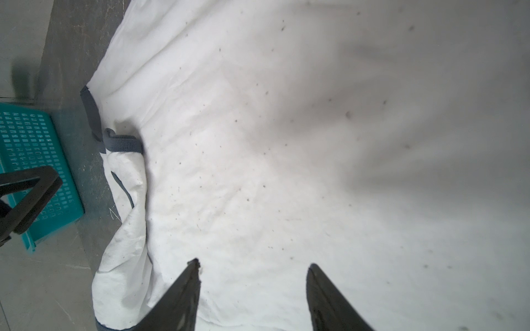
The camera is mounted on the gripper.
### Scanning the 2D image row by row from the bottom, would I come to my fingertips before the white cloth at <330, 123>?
yes

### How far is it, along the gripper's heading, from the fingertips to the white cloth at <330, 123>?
approximately 64 millimetres

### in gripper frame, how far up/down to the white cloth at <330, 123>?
up: 55 millimetres

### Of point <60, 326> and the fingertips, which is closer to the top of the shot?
the fingertips

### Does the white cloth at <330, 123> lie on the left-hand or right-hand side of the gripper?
right

